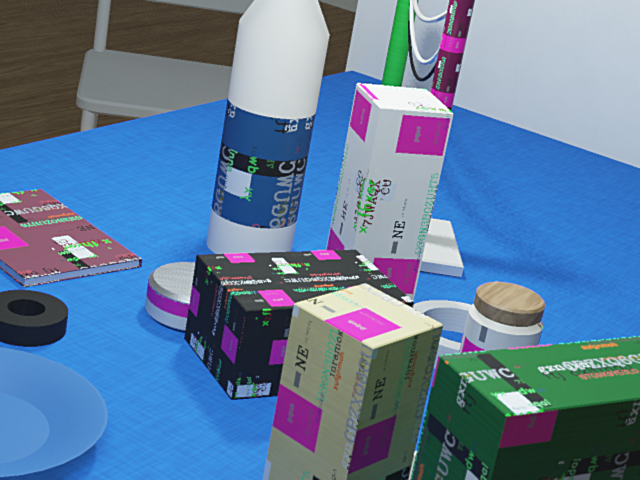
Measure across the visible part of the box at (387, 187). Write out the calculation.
Physical size ~ 9.4 cm
Opposite edges: (339, 178), (434, 197)
Size in the image = sqrt((434 - 339)**2 + (197 - 178)**2) = 97 px
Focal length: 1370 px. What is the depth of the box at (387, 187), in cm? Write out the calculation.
Distance = focal length * physical size / size in the image = 1370 * 9.4 / 97 = 132.8 cm
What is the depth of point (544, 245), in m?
1.566
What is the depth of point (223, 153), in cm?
135.5
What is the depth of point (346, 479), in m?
0.850
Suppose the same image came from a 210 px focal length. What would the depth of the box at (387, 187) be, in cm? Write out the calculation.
Distance = focal length * physical size / size in the image = 210 * 9.4 / 97 = 20.4 cm
